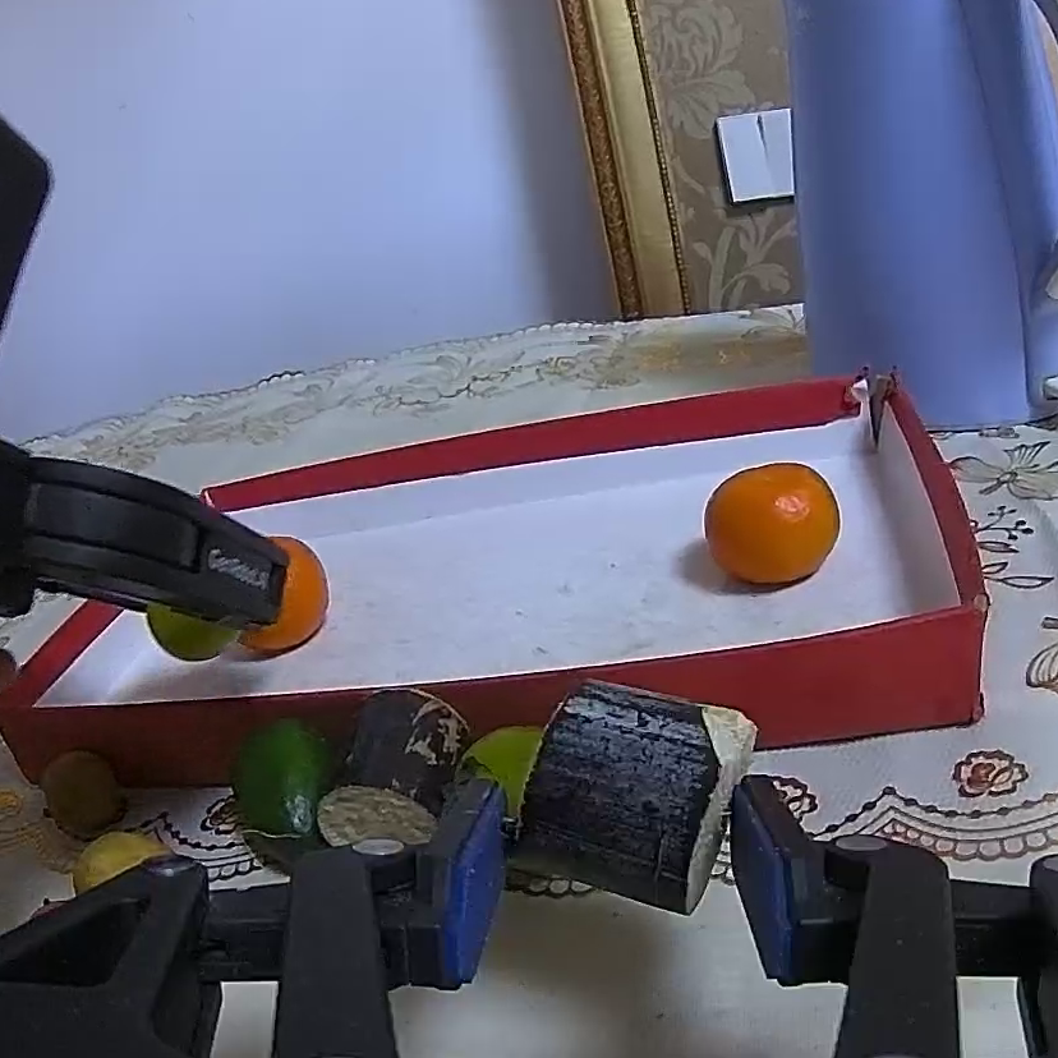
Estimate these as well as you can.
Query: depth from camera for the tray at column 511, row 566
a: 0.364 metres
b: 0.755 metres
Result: a
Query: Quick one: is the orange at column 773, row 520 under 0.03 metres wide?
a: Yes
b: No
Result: b
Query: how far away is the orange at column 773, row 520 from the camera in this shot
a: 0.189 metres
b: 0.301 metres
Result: b
